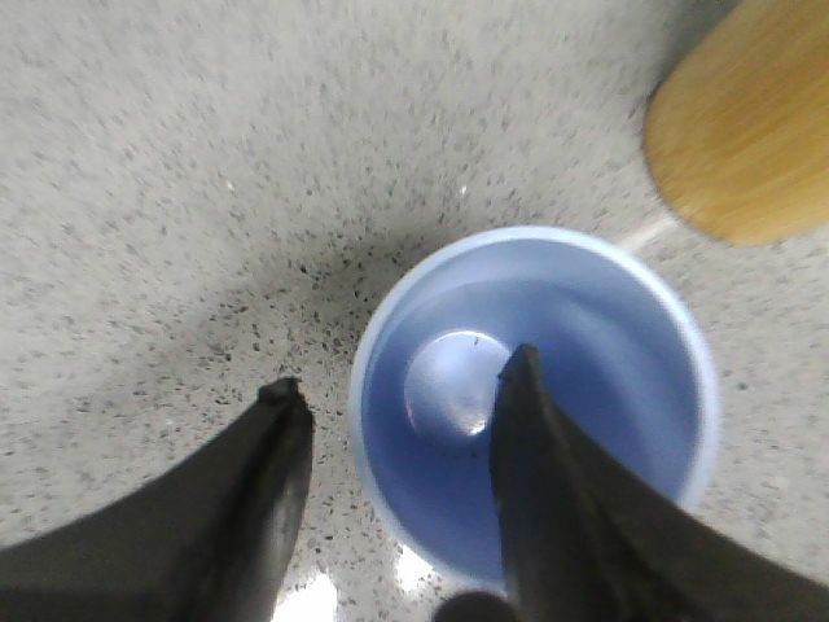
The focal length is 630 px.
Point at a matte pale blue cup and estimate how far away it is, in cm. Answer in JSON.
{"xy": [626, 359], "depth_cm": 16.1}
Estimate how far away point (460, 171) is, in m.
0.25
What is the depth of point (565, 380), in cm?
19.2
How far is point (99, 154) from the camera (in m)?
0.24
